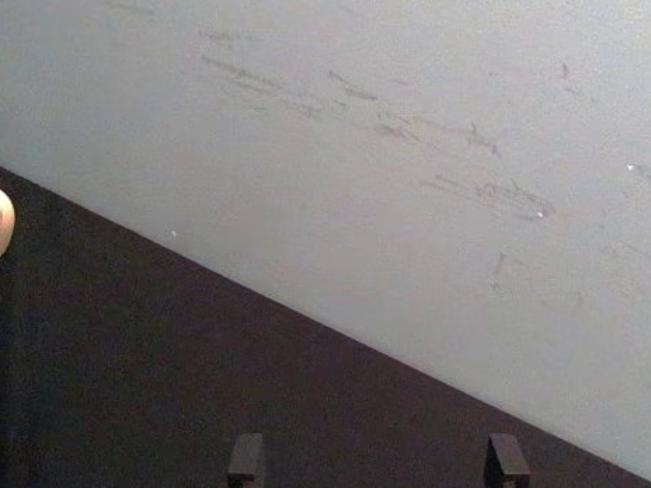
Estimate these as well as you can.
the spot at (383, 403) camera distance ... 0.38 m
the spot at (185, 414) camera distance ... 0.32 m
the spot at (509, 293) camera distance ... 0.40 m
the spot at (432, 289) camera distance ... 0.42 m
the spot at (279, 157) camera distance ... 0.43 m
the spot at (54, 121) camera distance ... 0.48 m
